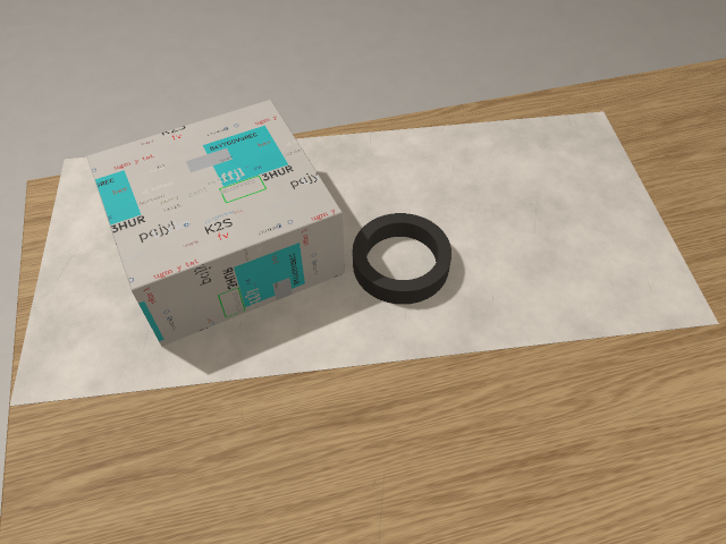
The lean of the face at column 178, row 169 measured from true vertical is 90°.
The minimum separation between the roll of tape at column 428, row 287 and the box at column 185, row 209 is 0.4 inches.
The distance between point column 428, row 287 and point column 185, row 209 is 9.7 inches.
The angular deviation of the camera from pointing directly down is 36°.
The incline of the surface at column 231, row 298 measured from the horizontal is 90°.
